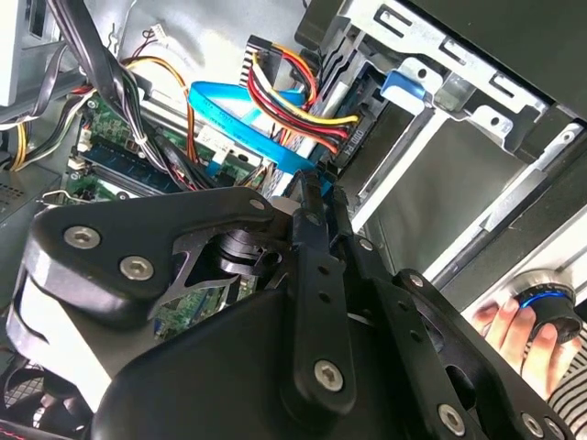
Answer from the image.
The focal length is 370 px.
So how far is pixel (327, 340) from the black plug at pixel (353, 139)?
Close to 10.0 centimetres.

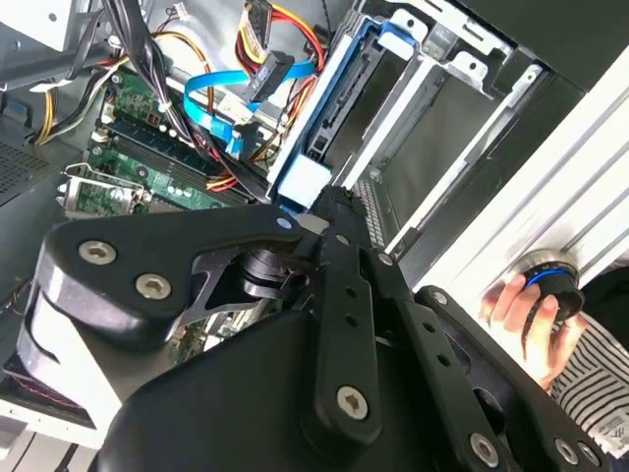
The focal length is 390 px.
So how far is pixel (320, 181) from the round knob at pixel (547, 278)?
Close to 31.2 centimetres.

